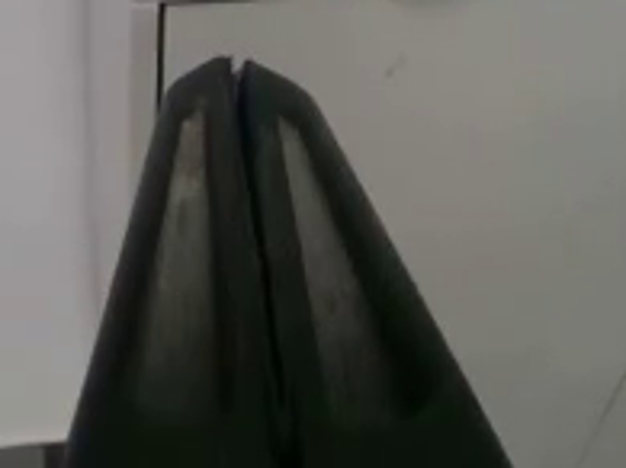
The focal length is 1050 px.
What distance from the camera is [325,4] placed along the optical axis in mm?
328

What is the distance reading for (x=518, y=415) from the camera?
0.556 metres

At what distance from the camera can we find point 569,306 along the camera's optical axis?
49.2 cm

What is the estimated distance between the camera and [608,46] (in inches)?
14.86

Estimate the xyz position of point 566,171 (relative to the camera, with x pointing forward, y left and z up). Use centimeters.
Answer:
(42.1, -9.5, 2.5)

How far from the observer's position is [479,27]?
354mm

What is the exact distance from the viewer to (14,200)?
71.2 cm

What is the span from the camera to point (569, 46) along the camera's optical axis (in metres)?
0.372

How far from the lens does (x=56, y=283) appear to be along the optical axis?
783mm

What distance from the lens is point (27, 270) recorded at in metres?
0.766
